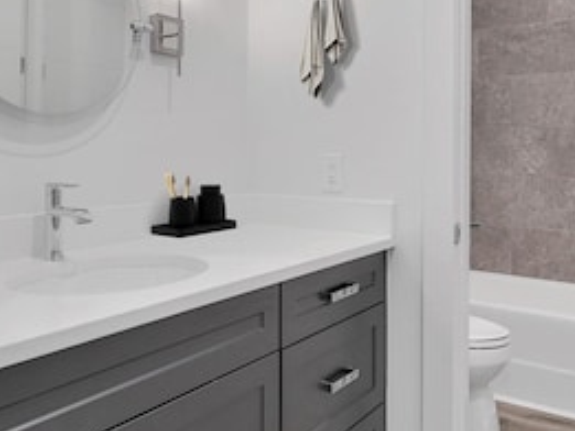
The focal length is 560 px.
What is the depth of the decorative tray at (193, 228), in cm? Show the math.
Endpoints: (150, 232), (236, 226)
Real span ≈ 25.8 cm
Span in the image = √((236 − 150)² + (232 − 226)²) = 86 px
Distance from the camera = focal length × real span / span in the image = 560 × 25.8 / 86 = 168.0 cm
